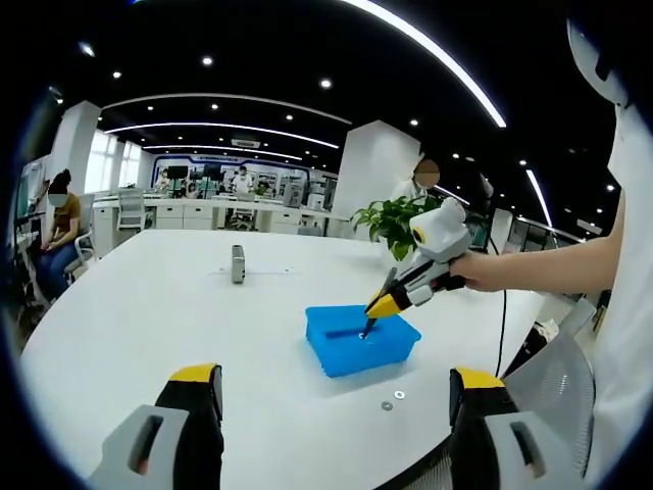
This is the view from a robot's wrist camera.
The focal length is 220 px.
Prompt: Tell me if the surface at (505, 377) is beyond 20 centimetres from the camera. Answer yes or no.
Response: Yes

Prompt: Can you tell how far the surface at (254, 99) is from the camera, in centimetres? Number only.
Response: 258.9

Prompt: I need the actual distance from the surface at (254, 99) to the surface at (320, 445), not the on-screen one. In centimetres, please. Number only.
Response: 403.8

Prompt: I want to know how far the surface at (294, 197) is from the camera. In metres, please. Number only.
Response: 3.274

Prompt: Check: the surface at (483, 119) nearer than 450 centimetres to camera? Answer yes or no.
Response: Yes

